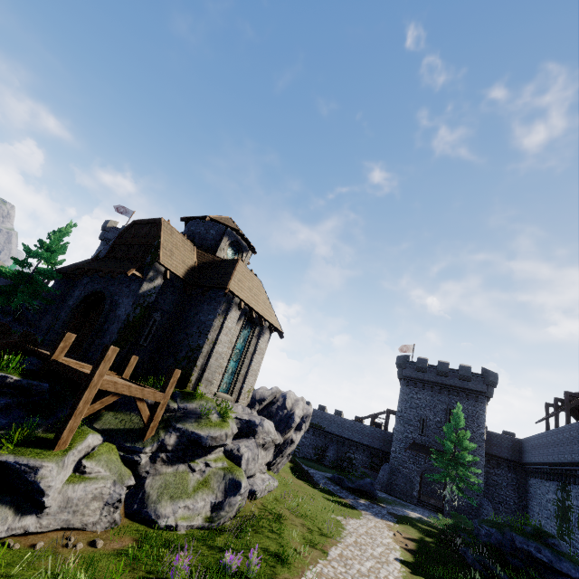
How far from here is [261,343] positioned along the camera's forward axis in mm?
19844

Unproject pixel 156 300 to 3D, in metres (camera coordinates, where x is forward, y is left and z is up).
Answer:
(16.27, 7.45, -0.64)

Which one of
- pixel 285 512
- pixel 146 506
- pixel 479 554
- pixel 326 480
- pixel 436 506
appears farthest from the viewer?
pixel 436 506

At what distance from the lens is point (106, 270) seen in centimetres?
1616

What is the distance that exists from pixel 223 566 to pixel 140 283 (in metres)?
12.4

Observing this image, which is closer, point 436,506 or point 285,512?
point 285,512

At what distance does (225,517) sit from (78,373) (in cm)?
790

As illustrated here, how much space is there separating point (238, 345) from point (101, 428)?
850cm

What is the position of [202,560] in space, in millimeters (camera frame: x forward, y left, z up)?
(8234, 2483, -7707)

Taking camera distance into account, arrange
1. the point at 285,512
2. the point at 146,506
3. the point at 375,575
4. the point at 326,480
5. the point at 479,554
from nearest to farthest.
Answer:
the point at 146,506 → the point at 375,575 → the point at 285,512 → the point at 479,554 → the point at 326,480

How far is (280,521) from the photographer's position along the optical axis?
13.4 metres

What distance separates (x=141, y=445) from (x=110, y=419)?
1733mm

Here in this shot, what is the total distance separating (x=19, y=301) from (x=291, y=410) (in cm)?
2106

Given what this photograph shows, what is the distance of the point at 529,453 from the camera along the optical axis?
30.2 metres

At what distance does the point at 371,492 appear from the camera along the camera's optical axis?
26812mm

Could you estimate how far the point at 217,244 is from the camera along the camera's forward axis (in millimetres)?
21297

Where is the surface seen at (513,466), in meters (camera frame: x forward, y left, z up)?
(33.56, -25.96, -20.50)

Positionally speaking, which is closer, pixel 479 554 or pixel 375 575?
pixel 375 575

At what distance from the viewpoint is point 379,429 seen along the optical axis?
1631 inches

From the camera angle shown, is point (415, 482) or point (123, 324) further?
point (415, 482)

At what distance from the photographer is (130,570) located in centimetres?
749

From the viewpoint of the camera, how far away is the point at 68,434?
8766mm

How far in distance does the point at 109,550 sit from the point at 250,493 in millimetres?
7056
